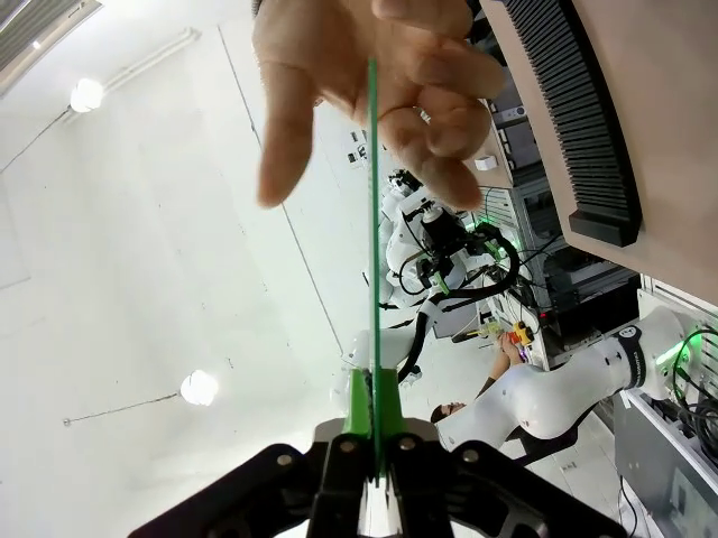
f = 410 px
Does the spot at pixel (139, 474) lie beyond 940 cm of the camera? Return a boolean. False
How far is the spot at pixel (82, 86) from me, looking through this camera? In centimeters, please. 273.3 cm.
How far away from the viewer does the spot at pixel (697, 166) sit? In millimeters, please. 328 mm.
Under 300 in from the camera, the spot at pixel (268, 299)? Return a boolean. True
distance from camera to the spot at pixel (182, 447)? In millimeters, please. 5059 mm.
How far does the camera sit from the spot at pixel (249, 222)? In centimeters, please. 526.4 cm.
